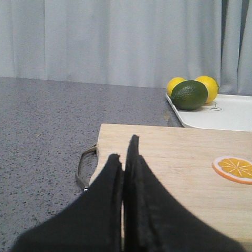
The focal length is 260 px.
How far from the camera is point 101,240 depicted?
5.7cm

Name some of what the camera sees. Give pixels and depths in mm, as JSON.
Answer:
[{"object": "metal handle", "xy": [85, 168], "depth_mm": 319}]

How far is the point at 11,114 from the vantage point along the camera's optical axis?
48.0 centimetres

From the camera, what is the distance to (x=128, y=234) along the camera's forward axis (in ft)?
0.290

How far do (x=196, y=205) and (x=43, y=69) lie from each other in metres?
0.634

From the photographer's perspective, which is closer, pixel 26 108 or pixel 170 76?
pixel 26 108

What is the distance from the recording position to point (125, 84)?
779 mm

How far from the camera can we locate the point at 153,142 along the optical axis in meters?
0.370

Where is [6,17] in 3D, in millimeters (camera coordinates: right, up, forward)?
(-320, 291, 687)

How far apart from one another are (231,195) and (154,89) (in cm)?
52.9

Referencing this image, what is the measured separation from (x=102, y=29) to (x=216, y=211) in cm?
60.6

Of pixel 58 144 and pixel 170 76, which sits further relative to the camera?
pixel 170 76

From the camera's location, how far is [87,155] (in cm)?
34.9

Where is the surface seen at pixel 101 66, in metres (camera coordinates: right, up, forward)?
(-0.072, 0.174, 0.754)

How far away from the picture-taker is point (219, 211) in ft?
0.787

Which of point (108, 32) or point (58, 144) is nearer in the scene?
point (58, 144)

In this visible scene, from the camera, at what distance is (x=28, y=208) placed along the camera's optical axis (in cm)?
24.5

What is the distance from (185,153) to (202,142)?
4.9cm
